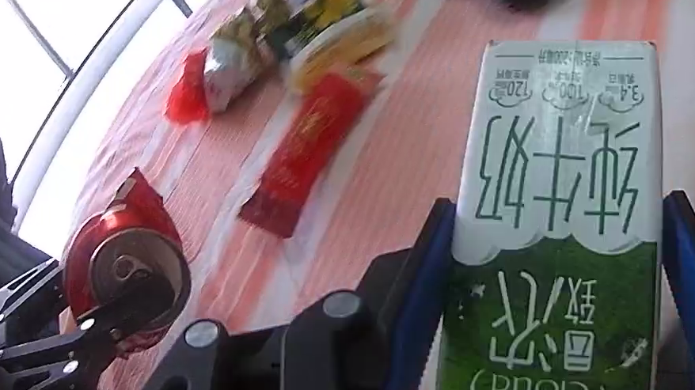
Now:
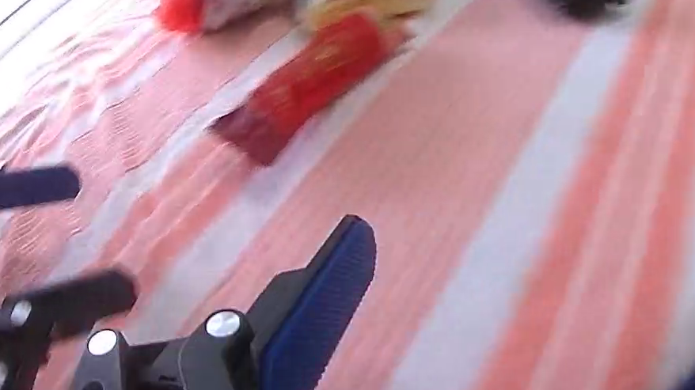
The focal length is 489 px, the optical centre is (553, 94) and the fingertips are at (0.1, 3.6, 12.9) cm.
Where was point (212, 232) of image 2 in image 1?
[265, 300]
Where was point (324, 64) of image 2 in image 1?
[311, 134]
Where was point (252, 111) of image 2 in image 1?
[265, 195]
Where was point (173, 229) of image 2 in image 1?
[236, 304]
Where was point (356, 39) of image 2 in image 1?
[334, 99]
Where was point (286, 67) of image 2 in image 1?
[284, 143]
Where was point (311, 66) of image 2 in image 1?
[301, 140]
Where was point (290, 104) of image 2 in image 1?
[293, 179]
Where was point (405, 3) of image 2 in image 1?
[372, 43]
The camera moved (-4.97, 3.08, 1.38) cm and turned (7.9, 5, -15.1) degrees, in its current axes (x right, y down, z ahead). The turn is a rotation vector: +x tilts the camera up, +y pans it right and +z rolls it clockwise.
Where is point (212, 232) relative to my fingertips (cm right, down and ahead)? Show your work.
Same point in image 1: (265, 300)
Lens distortion: too large to triangulate
Depth by eye ≈ 17.1 cm
Right of the camera ≈ -15.1 cm
Down from the camera ≈ 6.1 cm
Offset = (right, down, depth) − fingertips = (-15.1, 6.1, 17.1) − (0.1, 3.6, 12.9) = (-15.2, 2.5, 4.2) cm
Would the fingertips close on that exact spot? no
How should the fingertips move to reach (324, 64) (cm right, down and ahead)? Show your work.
Same point in image 1: (311, 134)
Lens distortion: too large to triangulate
Depth by eye ≈ 22.3 cm
Right of the camera ≈ -11.4 cm
Down from the camera ≈ -1.5 cm
Offset = (right, down, depth) − fingertips = (-11.4, -1.5, 22.3) − (0.1, 3.6, 12.9) = (-11.5, -5.1, 9.4) cm
Would the fingertips close on that exact spot? no
